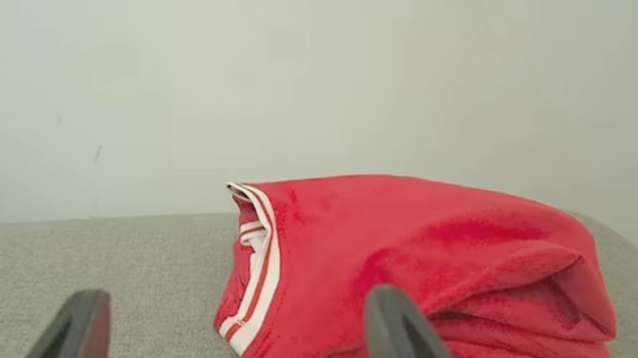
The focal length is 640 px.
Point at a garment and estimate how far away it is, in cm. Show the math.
Pixel: (483, 251)
Edge pixels: (230, 280), (606, 293)
Apparent size = √((606 - 230)² + (293 - 280)²) = 376 px
Physical size ≈ 19.2 cm
Depth = focal length · physical size / apparent size = 640 · 19.2 / 376 = 32.7 cm
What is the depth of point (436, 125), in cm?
62.6
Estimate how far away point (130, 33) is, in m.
0.577
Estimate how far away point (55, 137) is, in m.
0.620
